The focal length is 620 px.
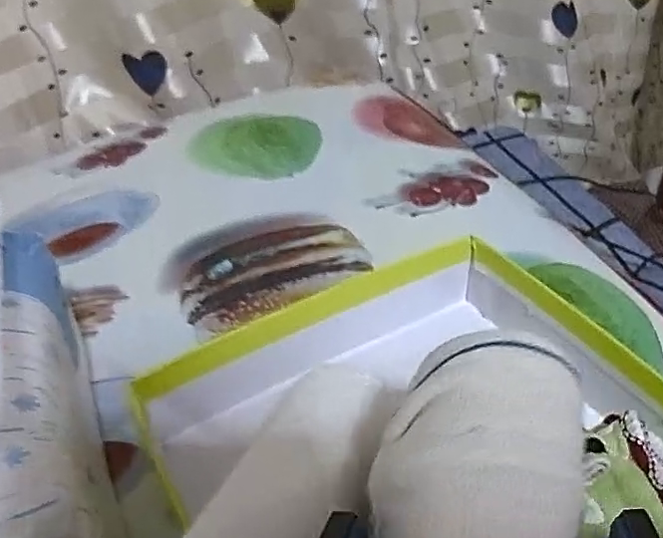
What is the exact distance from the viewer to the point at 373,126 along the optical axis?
0.413 metres

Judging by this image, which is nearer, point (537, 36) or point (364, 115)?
point (364, 115)

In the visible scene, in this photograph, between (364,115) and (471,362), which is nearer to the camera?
(471,362)

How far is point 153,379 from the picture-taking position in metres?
0.204

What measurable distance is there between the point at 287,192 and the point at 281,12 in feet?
1.013

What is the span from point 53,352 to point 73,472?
1.98 inches

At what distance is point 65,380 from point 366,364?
116mm

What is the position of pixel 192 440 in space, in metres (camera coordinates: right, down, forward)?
(-0.052, 0.060, 0.214)

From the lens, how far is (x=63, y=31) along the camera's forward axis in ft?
1.677

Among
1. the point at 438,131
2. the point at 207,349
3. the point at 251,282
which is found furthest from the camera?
the point at 438,131

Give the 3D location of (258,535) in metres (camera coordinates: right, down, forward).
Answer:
(-0.019, 0.060, 0.133)

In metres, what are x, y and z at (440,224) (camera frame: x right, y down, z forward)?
(0.056, -0.024, 0.319)

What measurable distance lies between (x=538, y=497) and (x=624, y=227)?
0.596 metres

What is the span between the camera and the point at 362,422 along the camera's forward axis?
6.36 inches

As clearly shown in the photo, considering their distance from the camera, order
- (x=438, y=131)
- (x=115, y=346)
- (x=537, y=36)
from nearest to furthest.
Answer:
(x=115, y=346) → (x=438, y=131) → (x=537, y=36)

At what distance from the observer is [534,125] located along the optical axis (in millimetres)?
758

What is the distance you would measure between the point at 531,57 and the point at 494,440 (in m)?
0.685

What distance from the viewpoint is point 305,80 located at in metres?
0.619

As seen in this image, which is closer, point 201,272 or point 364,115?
point 201,272

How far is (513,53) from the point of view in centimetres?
69.7

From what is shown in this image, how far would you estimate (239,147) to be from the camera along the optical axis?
0.405 m

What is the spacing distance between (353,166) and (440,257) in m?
0.137

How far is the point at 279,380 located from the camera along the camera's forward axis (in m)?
0.229
